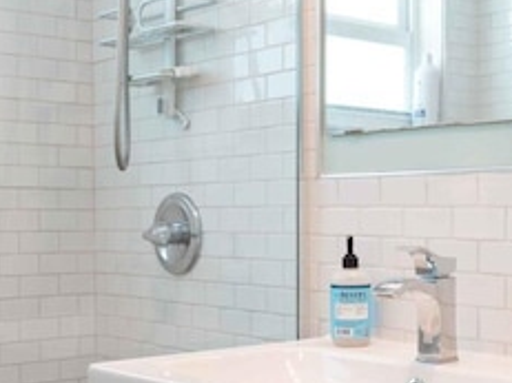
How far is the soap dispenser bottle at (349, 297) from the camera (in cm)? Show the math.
Edges: (352, 236), (351, 346)
Actual size ≈ 20.4 cm
Size in pixels = √((352 − 351)² + (346 − 236)²) = 110 px
Focal length ≈ 1030 px
Depth = focal length × actual size ÷ size in pixels = 1030 × 20.4 ÷ 110 = 191.0 cm
